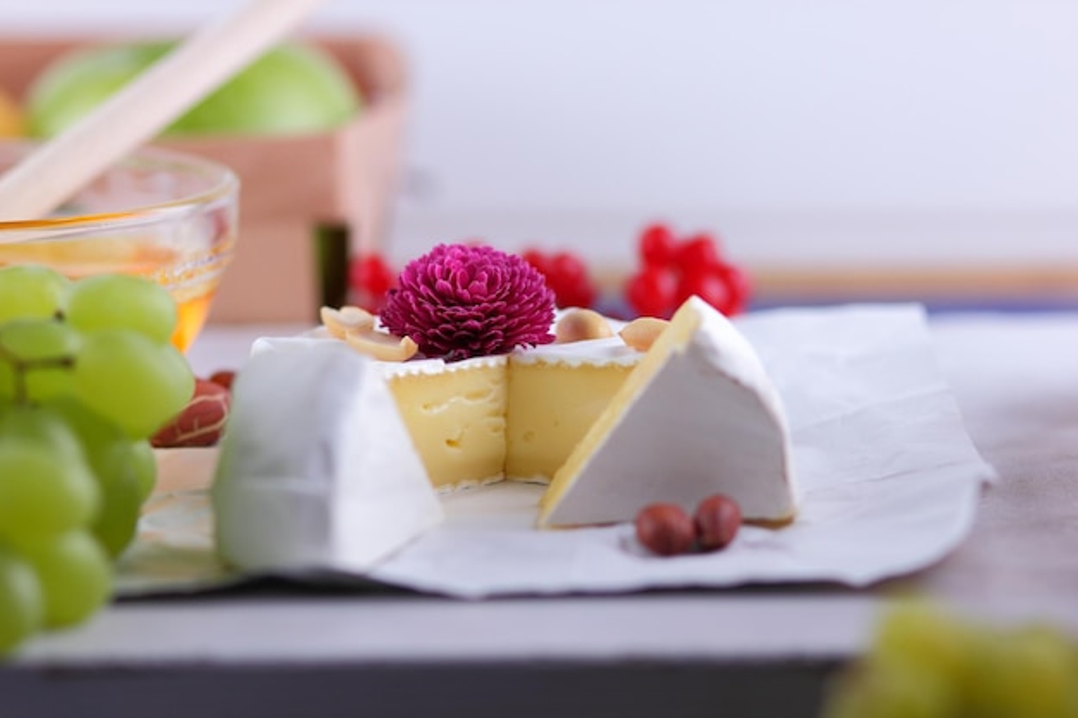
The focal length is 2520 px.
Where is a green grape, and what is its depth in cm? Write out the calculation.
Pixel: (109, 474)
Endpoints: (71, 398), (130, 543)
Span in the image = √((130 - 71)² + (543 - 398)²) = 157 px
Physical span ≈ 3.2 cm
Distance from the camera = focal length · physical span / span in the image = 2520 · 3.2 / 157 = 51.4 cm
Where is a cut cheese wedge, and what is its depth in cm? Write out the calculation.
Pixel: (682, 433)
Endpoints: (539, 520), (768, 379)
Span in the image = √((768 - 539)² + (520 - 379)²) = 269 px
Physical span ≈ 6.0 cm
Distance from the camera = focal length · physical span / span in the image = 2520 · 6.0 / 269 = 56.2 cm
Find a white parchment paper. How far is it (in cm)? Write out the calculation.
Pixel: (842, 470)
Endpoints: (126, 588), (966, 436)
Span in the image = √((966 - 126)² + (588 - 436)²) = 854 px
Physical span ≈ 19.3 cm
Distance from the camera = focal length · physical span / span in the image = 2520 · 19.3 / 854 = 57.0 cm
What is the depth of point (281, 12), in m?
0.69
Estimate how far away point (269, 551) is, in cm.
52.2
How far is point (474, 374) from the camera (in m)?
0.61
